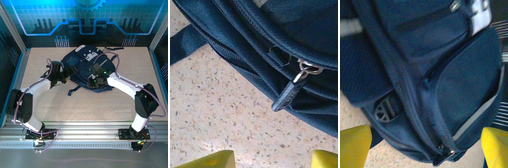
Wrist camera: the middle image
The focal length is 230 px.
- point [196, 145] depth value: 22.4 cm
- point [284, 138] depth: 19.8 cm
- point [201, 140] ↔ point [298, 130] distance: 9.2 cm
- more distant: point [278, 52] or point [201, 140]: point [201, 140]
- point [177, 87] distance to camera: 22.3 cm
